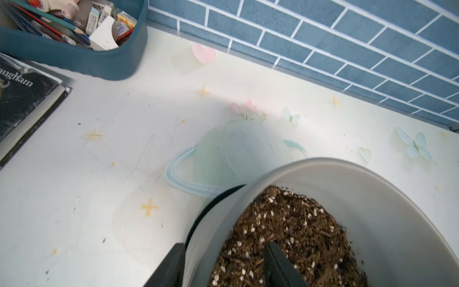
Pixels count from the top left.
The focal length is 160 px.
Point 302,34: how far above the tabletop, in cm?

6.9

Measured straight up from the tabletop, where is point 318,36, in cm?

7.8

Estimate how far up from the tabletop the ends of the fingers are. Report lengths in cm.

16.3

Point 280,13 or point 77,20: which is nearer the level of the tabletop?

point 77,20

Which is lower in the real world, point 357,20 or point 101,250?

point 101,250

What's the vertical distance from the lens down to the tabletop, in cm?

26.6

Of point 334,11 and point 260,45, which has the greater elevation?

point 334,11

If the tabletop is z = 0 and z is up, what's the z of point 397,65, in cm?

8.6

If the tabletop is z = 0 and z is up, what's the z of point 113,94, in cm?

0.0

